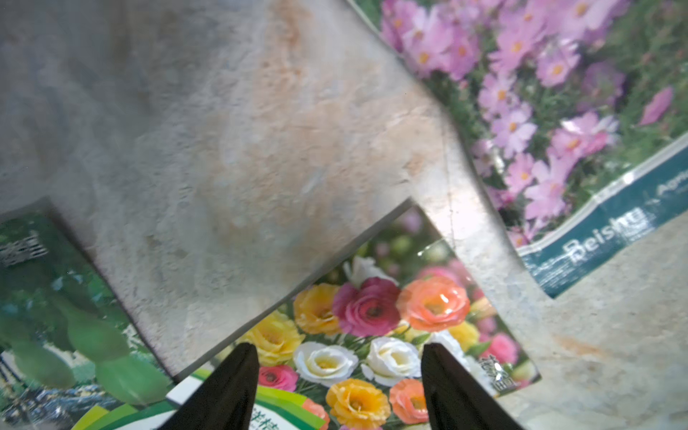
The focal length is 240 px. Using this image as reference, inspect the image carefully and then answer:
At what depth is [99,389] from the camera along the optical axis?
0.149 metres

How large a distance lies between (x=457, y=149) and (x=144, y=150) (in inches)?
4.76

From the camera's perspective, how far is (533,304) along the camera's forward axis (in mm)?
113

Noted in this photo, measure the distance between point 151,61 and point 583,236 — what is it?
17.2cm

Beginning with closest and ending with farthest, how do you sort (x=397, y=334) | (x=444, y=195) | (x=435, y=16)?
(x=435, y=16)
(x=444, y=195)
(x=397, y=334)

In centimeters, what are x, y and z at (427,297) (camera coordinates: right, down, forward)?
(4.1, 3.5, 11.3)

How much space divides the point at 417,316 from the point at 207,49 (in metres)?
0.134

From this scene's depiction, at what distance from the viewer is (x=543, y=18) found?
2.76 inches

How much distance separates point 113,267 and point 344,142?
0.124m

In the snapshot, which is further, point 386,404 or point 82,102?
point 386,404

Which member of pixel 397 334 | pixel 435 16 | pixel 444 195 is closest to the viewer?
pixel 435 16

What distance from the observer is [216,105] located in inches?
3.46

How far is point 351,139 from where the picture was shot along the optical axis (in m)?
0.089

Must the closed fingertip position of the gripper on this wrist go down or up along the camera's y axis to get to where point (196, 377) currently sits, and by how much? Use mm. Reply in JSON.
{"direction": "down", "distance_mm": 37}

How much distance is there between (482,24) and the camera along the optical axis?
7.2 cm

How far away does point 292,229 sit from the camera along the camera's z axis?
10.5 centimetres

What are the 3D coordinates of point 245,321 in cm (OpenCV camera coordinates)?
(-4.8, 5.0, 12.5)

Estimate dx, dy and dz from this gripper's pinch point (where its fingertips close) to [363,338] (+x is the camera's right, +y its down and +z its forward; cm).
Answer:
(1.2, 0.7, 3.0)

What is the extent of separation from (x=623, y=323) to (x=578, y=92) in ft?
0.357

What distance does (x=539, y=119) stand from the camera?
0.080 metres

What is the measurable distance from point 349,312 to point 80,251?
0.130m

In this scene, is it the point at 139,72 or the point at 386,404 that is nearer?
the point at 139,72

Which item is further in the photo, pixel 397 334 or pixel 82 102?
pixel 397 334

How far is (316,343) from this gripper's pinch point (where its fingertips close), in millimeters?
37

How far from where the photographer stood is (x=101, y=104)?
0.294ft

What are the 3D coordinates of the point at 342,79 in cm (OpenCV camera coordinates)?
(0.1, -4.4, 8.3)

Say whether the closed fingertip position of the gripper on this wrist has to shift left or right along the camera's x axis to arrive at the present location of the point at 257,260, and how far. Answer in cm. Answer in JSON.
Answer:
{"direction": "left", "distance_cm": 3.8}
